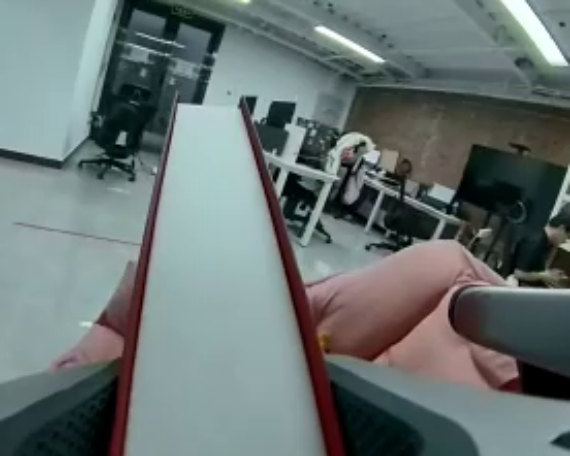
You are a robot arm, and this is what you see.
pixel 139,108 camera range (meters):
2.59
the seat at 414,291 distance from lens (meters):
0.55
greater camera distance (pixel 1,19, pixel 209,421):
pixel 1,19
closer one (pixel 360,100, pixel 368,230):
pixel 368,230
